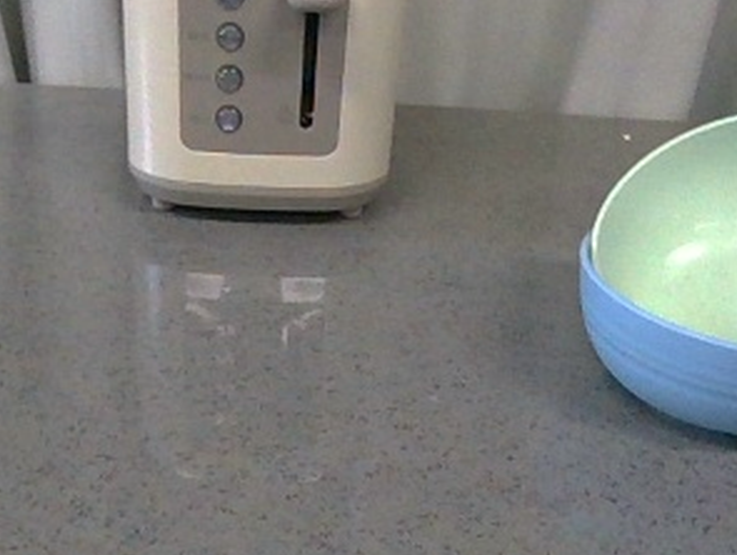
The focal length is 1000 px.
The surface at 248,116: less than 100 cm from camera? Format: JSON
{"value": true}
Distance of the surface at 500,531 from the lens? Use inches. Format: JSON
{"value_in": 14.1}
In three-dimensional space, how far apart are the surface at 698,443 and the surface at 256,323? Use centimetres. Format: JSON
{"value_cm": 20.6}
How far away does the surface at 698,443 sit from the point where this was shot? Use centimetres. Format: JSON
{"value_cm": 42.1}
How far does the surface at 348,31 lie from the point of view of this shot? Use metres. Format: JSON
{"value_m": 0.540}
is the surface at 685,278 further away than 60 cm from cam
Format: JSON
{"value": false}
